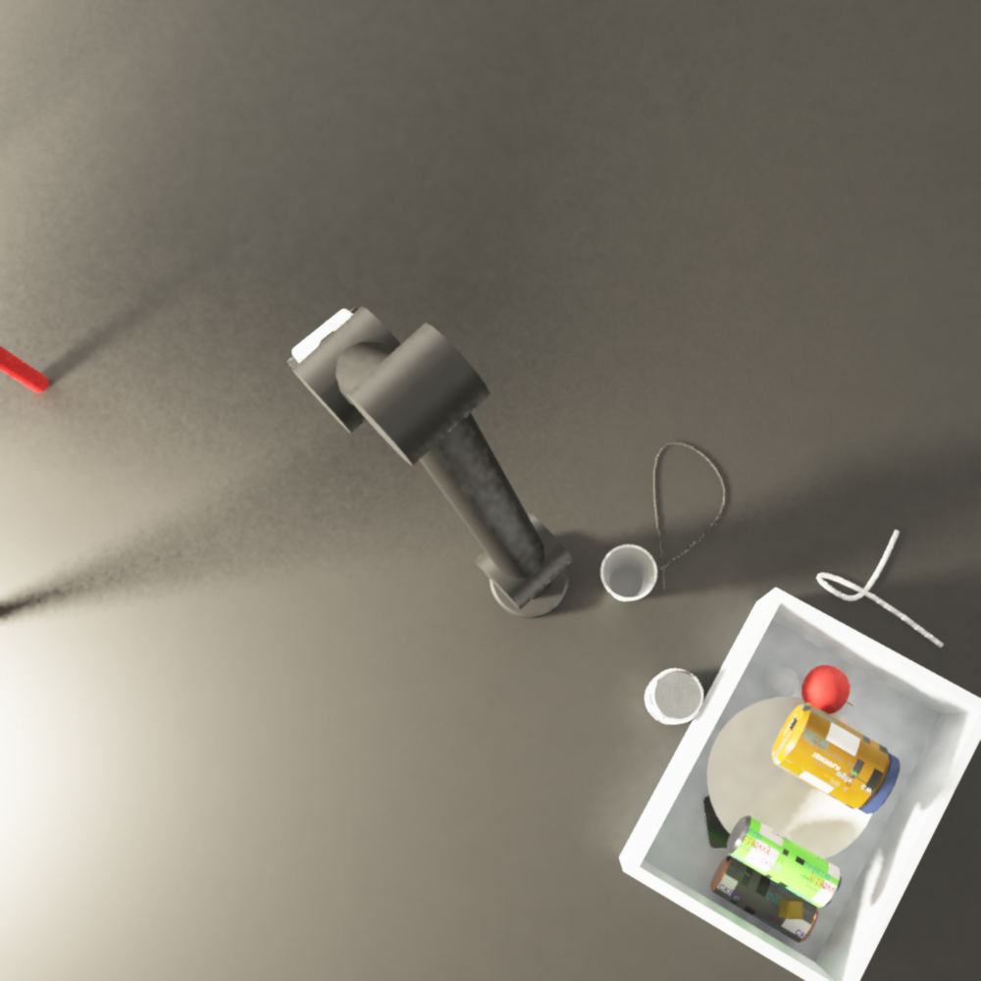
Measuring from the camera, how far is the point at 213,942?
1656 mm

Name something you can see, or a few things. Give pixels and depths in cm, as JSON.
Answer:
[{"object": "block", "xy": [791, 908], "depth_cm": 153.2}, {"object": "jar", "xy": [674, 697], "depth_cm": 154.4}]

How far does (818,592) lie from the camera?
5.548 ft

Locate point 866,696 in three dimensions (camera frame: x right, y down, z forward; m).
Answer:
(0.517, 0.283, 1.655)

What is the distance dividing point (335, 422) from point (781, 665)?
2.406 feet

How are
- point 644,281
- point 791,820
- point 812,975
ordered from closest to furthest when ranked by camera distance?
point 812,975 → point 791,820 → point 644,281

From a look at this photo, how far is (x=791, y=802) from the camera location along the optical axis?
1550 millimetres

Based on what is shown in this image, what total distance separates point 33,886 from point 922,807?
3.955 ft

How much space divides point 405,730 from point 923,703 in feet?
2.345

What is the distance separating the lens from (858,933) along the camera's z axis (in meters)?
1.479

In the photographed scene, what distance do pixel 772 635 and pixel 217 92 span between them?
120.1 centimetres

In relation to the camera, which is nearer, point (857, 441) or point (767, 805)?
point (767, 805)

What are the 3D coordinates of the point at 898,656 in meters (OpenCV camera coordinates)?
(0.508, 0.207, 1.500)

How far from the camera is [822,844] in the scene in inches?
59.54

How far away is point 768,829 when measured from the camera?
1.475 metres

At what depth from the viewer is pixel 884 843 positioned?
5.177 ft

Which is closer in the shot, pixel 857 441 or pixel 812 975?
pixel 812 975

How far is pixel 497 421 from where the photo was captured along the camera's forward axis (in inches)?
69.88
